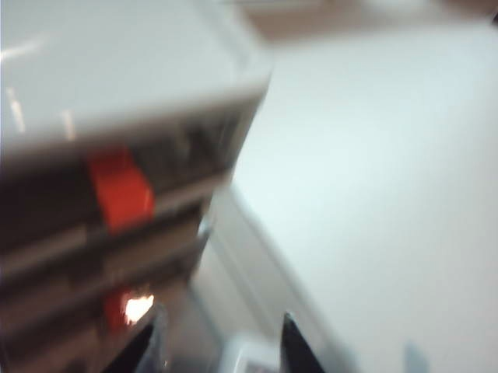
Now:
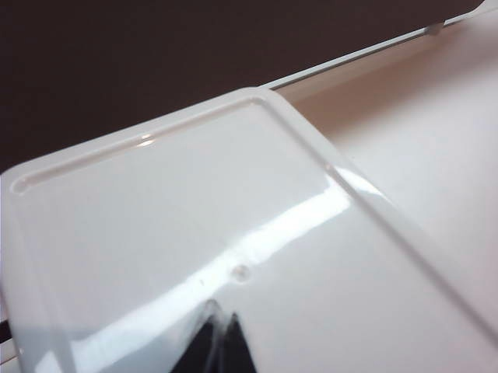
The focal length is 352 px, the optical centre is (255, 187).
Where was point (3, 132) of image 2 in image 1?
out of view
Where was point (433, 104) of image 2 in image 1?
[310, 53]
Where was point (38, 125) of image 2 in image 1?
out of view
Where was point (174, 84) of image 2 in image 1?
out of view
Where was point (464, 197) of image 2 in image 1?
[318, 119]
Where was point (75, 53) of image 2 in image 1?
out of view
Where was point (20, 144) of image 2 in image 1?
out of view
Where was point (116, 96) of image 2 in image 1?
out of view
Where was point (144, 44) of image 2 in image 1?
out of view
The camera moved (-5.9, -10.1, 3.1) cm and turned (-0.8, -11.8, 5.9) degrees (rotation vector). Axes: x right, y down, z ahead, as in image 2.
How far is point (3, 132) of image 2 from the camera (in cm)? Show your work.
Match in image 1: out of view, so can't triangulate
Depth ~ 26.0 cm
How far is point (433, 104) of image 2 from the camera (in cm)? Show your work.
Match in image 1: (310, 53)
Lens distortion: small
Without the rotation = (310, 53) rotated by (0.8, 11.8, -5.9) degrees = (373, 31)
Disparity in y = 31 - 104 = -73 px
Pixels from centre = 31 - 187 = -156 px
Depth = (focal length * move down - pixels from centre * move ahead) / disparity = (352 * (-10.1) - (-156) * 3.1) / (-73) = (-3555.2 - (-483.6)) / (-73) = -3071.6 / (-73) = 42.1 cm
